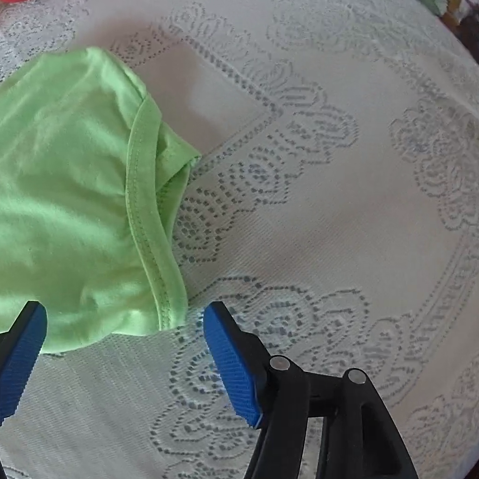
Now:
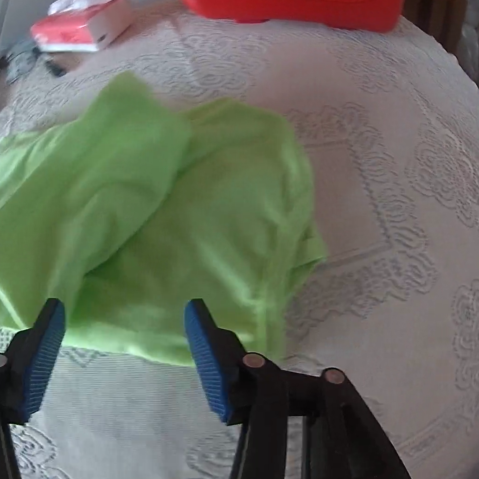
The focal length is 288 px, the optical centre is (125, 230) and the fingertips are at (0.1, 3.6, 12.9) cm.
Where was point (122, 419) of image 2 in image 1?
[67, 427]
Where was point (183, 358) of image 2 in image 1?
[80, 337]
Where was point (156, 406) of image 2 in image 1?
[89, 400]
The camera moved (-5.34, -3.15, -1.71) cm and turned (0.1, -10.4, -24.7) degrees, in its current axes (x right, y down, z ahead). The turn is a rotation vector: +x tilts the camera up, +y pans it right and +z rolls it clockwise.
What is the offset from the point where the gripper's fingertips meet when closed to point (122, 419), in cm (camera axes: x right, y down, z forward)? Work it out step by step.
Match in image 1: (67, 427)
Lens distortion: too large to triangulate
Depth by eye ≈ 16.4 cm
Right of the camera ≈ -0.3 cm
Down from the camera ≈ 12.8 cm
Offset = (right, down, depth) - fingertips = (-0.3, 12.8, 16.4) - (0.1, 3.6, 12.9) = (-0.4, 9.2, 3.5) cm
Between the fingers? no
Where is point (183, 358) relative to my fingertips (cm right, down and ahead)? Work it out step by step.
Match in image 1: (80, 337)
Lens distortion: too large to triangulate
Depth by eye ≈ 15.5 cm
Right of the camera ≈ 3.4 cm
Down from the camera ≈ 7.5 cm
Offset = (right, down, depth) - fingertips = (3.4, 7.5, 15.5) - (0.1, 3.6, 12.9) = (3.3, 3.9, 2.6) cm
Between the fingers? no
